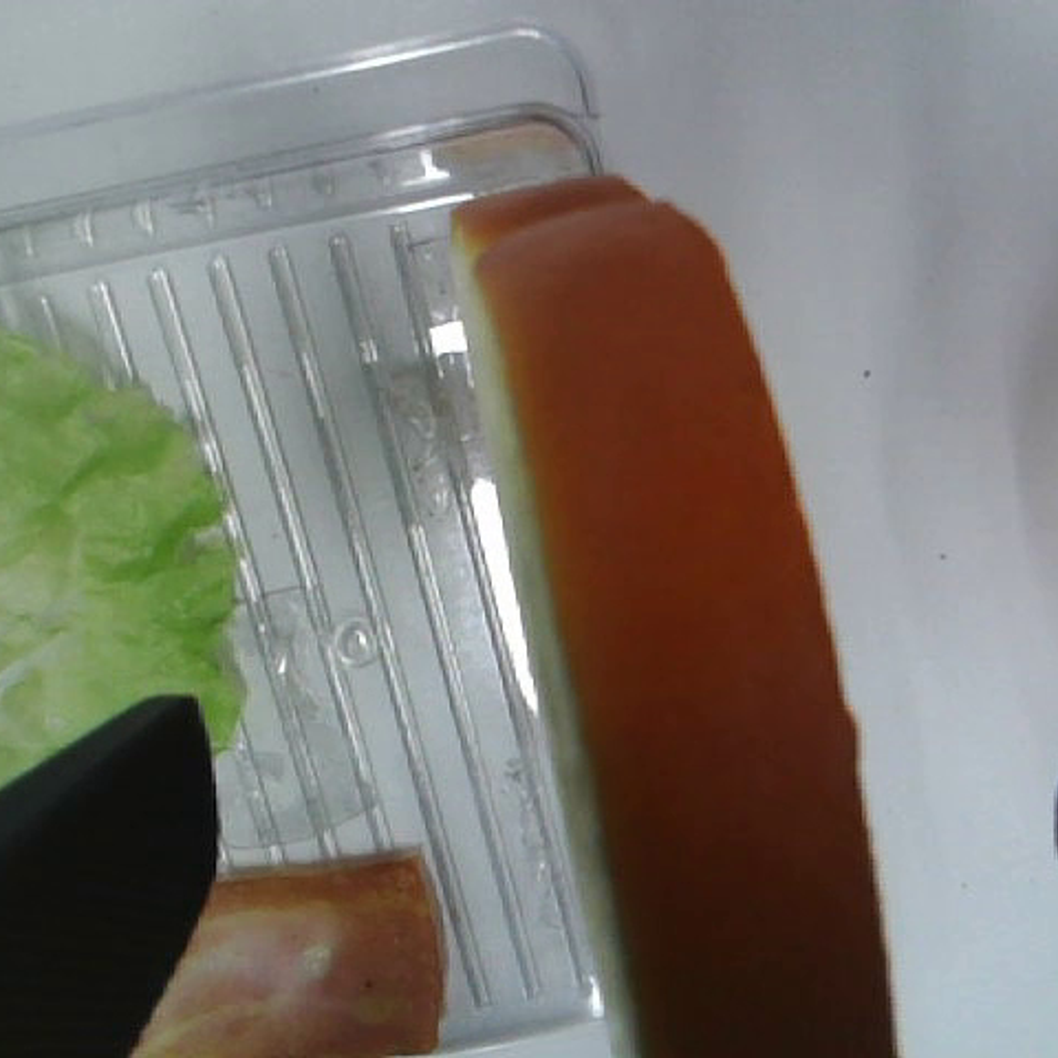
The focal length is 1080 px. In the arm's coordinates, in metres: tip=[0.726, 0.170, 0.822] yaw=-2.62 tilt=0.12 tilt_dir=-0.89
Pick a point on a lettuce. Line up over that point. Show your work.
Lettuce: at (84, 563)
Spot straight below the gripper: (637, 522)
Error right in the image ≈ -0.100 m
Error up in the image ≈ -0.006 m
Image right, in the arm's axes = (cos(yaw), sin(yaw)) = (cos(-2.62), sin(-2.62)) = (-0.867, -0.498)
Image up, in the arm's axes = (-sin(yaw), cos(yaw)) = (0.498, -0.867)
Move = error right × image right + error up × image up = -0.100 × (-0.867, -0.498) + (-0.006) × (0.498, -0.867) = (0.084, 0.055) m
Target = tip + move = (0.726, 0.170) + (0.084, 0.055) = (0.810, 0.225) m
Distance to move = √(0.084² + 0.055²) = 0.100 m
Lined up to begin with (within 0.02 m)? 0.100 ≥ 0.02, so no
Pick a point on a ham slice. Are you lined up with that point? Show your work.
Ham slice: at (311, 959)
Spot straight below the gripper: (637, 522)
Error right in the image ≈ -0.066 m
Error up in the image ≈ -0.092 m
Image right, in the arm's axes = (cos(yaw), sin(yaw)) = (cos(-2.62), sin(-2.62)) = (-0.867, -0.498)
Image up, in the arm's axes = (-sin(yaw), cos(yaw)) = (0.498, -0.867)
Move = error right × image right + error up × image up = -0.066 × (-0.867, -0.498) + (-0.092) × (0.498, -0.867) = (0.011, 0.113) m
Target = tip + move = (0.726, 0.170) + (0.011, 0.113) = (0.737, 0.283) m
Distance to move = √(0.011² + 0.113²) = 0.114 m
Lined up (within 0.02 m)? 0.114 ≥ 0.02, so no
